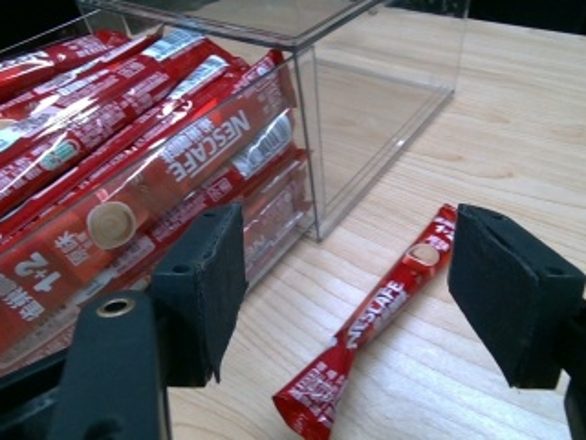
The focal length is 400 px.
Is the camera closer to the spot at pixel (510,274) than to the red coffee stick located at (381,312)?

yes

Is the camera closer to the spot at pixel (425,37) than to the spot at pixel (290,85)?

no

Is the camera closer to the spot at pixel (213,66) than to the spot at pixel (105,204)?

no

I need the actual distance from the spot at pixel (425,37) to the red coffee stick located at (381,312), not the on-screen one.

About 16.6 centimeters.

